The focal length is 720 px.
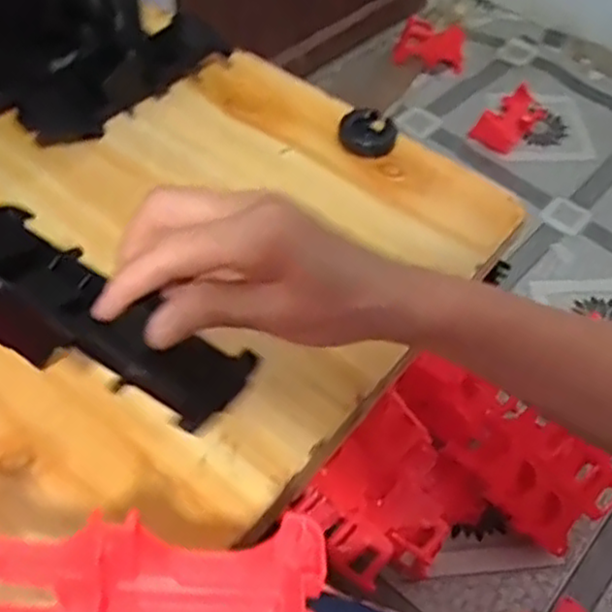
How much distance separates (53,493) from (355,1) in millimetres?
1400

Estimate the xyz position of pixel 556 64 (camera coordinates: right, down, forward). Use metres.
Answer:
(0.563, -0.543, 1.606)

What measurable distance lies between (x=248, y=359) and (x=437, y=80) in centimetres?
138.8

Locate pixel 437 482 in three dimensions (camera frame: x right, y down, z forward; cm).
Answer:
(17.4, 23.2, 93.6)

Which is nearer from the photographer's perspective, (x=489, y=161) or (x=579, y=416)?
(x=579, y=416)

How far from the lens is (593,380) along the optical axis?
334mm

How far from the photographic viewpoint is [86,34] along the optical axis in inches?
25.71

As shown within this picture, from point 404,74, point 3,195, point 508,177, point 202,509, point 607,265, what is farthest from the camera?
point 404,74

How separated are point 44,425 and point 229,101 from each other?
32.9 cm

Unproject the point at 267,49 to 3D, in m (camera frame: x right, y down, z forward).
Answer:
(-0.083, -0.552, 1.566)

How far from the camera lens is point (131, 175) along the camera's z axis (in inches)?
21.22

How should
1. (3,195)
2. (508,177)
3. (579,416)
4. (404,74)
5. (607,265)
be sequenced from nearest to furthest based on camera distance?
(579,416) → (3,195) → (607,265) → (508,177) → (404,74)

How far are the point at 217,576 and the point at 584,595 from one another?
30.02 inches

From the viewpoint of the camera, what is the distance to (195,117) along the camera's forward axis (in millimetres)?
591

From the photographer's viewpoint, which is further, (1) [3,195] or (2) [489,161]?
(2) [489,161]

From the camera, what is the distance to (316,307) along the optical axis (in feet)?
1.003

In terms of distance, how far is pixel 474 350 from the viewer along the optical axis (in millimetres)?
330

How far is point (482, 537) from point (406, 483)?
172 mm

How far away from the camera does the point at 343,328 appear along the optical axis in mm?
315

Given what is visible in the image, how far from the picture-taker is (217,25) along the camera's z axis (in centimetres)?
148.0

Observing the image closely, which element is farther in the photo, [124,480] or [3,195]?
[3,195]

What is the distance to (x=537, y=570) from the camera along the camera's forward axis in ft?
2.958

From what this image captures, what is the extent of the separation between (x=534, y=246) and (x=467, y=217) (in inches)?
32.52
